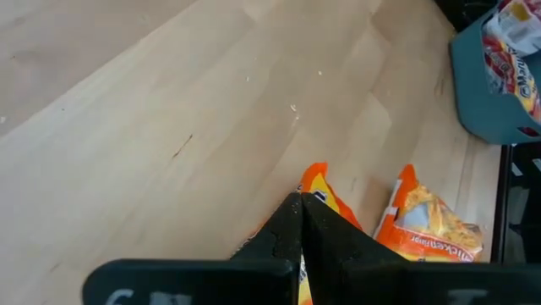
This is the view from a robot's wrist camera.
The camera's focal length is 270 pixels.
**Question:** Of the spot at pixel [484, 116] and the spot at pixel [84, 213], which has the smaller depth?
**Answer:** The spot at pixel [84, 213].

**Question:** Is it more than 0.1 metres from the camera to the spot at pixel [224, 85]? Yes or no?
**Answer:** Yes.

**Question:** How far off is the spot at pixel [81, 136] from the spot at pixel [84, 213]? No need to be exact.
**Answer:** Roughly 0.05 metres.

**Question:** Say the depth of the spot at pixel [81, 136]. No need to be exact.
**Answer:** Roughly 0.17 metres.

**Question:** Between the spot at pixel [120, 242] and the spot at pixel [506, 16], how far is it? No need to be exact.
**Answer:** Roughly 0.55 metres.

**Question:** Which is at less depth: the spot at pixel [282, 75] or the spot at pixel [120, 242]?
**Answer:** The spot at pixel [120, 242].

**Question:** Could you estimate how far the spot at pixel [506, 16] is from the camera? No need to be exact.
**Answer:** Roughly 0.39 metres.

